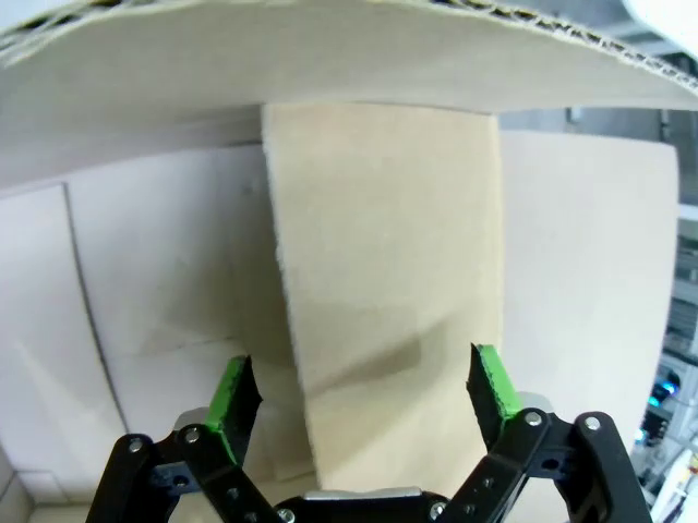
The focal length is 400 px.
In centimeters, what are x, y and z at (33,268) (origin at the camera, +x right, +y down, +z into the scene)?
(-20.6, -0.1, 20.0)

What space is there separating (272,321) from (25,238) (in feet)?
0.588

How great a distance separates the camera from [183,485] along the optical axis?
9.1 centimetres

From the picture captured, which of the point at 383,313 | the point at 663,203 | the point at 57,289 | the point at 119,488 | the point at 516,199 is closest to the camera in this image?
the point at 119,488

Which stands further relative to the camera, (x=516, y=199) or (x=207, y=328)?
(x=516, y=199)

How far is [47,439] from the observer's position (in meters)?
0.218

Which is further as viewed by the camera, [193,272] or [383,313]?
[193,272]

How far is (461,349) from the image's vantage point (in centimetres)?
17.6

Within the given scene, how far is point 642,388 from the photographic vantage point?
1.546ft

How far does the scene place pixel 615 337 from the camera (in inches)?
16.11

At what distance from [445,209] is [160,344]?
0.645 feet

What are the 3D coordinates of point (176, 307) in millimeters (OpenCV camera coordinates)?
(-111, 24, 238)

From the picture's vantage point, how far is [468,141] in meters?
0.156

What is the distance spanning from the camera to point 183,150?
0.214 metres

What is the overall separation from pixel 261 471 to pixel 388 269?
0.738 ft

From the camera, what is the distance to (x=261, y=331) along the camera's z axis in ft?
0.851

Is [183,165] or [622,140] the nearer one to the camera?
[183,165]

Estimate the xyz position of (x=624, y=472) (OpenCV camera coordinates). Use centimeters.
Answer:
(6.5, 4.8, 6.9)

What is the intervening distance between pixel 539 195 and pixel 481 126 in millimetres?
199

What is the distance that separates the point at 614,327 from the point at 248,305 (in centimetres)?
41.8

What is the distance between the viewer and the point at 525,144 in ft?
1.016

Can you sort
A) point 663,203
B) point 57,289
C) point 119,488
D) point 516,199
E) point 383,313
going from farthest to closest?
point 663,203, point 516,199, point 57,289, point 383,313, point 119,488

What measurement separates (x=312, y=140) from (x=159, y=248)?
156mm
